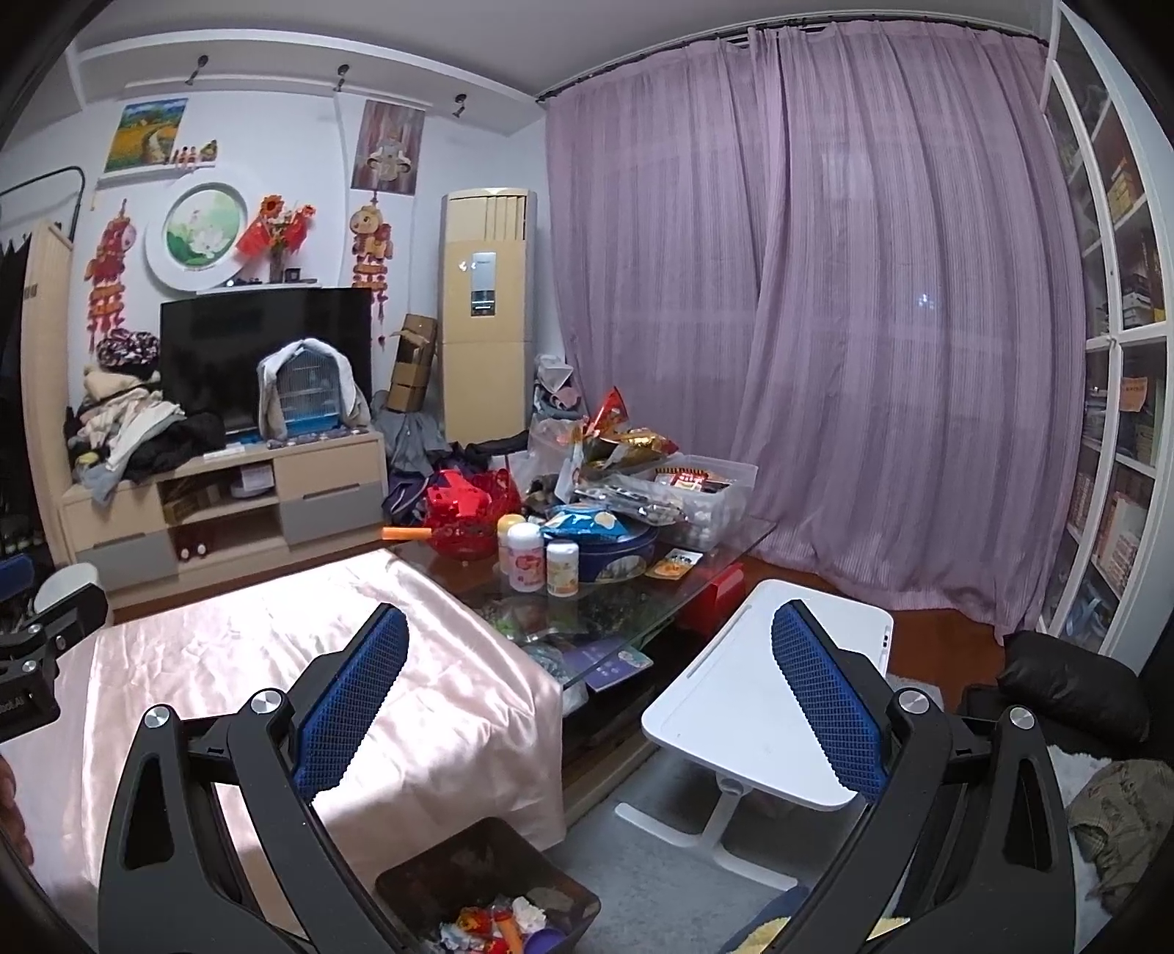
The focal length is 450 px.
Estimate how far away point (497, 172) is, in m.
2.401
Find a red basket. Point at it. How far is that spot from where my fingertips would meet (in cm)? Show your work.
Where the fingertips would meet: pixel (589, 607), depth ≈ 12.9 cm
Red basket: pixel (467, 538), depth ≈ 76.8 cm
Ahead = object depth − fingertip depth = 76.8 − 12.9 = 63.9 cm
Right of the fingertips ≈ -20.9 cm
Down from the fingertips ≈ 6.1 cm
Total distance = √(ahead² + right² + down²) = √(63.9² + (-20.9)² + 6.1²) = 67.5 cm
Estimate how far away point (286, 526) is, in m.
1.511
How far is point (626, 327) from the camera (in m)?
2.066
